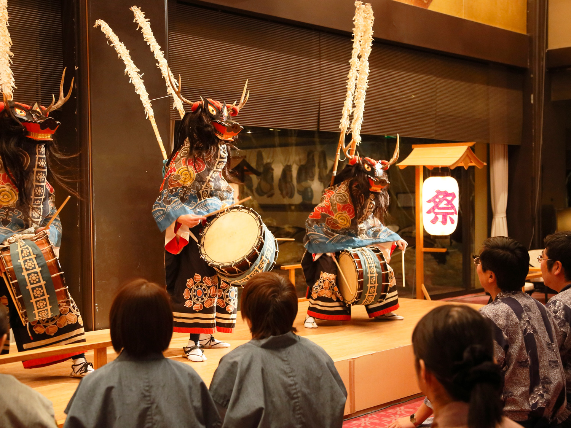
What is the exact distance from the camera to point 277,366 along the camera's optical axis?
5.95ft

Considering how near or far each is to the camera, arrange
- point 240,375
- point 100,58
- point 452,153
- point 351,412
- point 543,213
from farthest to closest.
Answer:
1. point 543,213
2. point 452,153
3. point 100,58
4. point 351,412
5. point 240,375

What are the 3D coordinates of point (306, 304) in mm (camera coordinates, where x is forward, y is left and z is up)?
(5614, -187, -809)

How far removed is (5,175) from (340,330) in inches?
96.1

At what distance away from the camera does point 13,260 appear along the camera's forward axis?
9.39 ft

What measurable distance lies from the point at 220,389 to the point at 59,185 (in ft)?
10.1

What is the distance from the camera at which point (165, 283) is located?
4267 millimetres

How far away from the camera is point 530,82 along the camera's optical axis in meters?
8.06

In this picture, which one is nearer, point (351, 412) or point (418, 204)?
point (351, 412)

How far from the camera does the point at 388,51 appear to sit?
255 inches

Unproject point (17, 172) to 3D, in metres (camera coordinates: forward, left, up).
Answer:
(3.00, 1.30, 0.20)

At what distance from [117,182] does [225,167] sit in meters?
0.93

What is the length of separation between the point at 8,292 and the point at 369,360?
193 centimetres

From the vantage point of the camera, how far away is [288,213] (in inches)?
241

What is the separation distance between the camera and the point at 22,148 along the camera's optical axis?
303 cm

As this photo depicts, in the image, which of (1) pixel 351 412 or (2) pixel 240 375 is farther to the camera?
(1) pixel 351 412

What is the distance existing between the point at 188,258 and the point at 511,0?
611cm

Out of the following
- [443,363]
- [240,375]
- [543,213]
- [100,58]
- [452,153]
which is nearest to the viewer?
[443,363]

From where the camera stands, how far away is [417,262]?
228 inches

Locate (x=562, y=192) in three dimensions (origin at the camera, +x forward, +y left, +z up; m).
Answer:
(8.13, -3.50, 0.27)

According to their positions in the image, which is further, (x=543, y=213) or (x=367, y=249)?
(x=543, y=213)

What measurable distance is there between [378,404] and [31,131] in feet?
7.81

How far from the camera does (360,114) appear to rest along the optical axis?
187 inches
